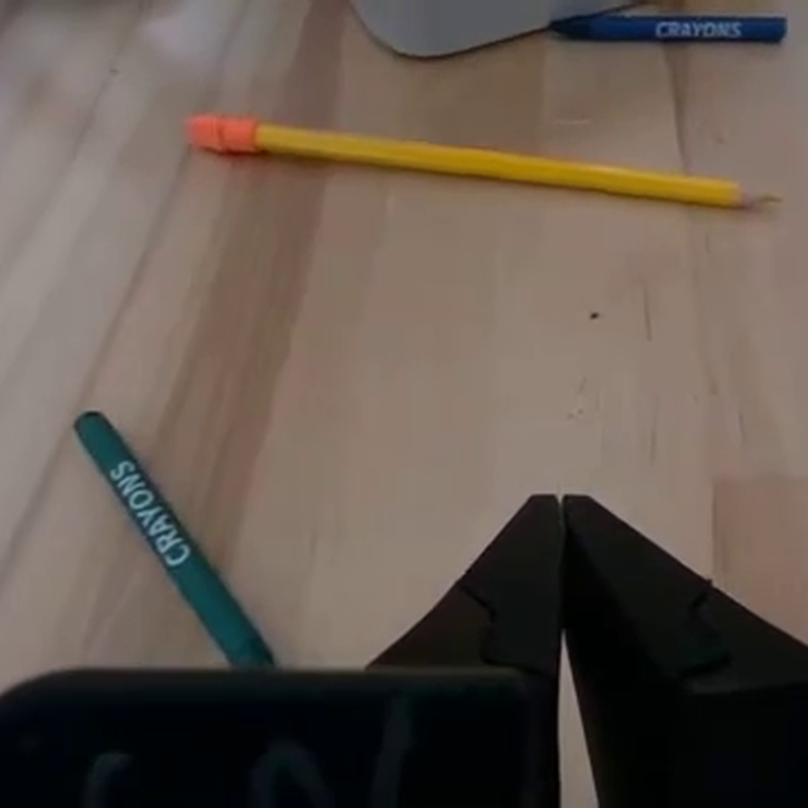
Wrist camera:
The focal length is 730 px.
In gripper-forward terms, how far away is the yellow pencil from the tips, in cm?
14.5 cm from the fingertips.
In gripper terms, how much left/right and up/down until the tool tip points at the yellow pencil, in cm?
Adjust 1.8 cm left and 5.0 cm up.
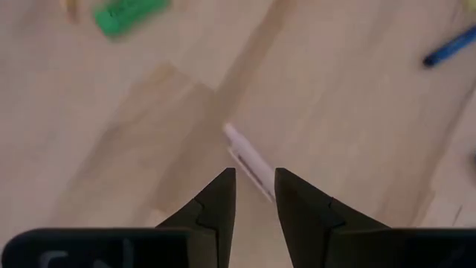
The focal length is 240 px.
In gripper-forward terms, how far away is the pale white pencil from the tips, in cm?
3.4 cm from the fingertips.
